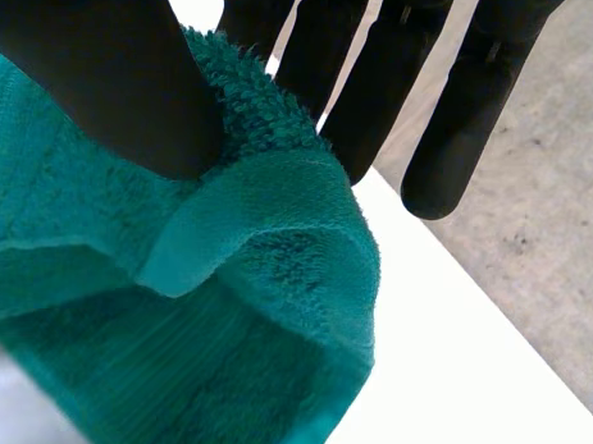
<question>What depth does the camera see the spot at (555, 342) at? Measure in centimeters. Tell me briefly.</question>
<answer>In camera coordinates, the spot at (555, 342) has a depth of 60.0 cm.</answer>
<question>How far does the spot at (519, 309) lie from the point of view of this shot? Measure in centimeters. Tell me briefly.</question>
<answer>The camera is separated from the spot at (519, 309) by 61.8 cm.</answer>
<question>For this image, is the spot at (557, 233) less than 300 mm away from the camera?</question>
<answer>No</answer>
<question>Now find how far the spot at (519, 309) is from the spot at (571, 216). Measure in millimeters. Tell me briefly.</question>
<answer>A string stretched from the spot at (571, 216) to the spot at (519, 309) would measure 125 mm.</answer>
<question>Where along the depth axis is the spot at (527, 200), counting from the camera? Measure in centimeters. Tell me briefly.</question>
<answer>The depth of the spot at (527, 200) is 60.4 cm.</answer>
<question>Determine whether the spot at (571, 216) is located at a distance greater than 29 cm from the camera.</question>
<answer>Yes</answer>
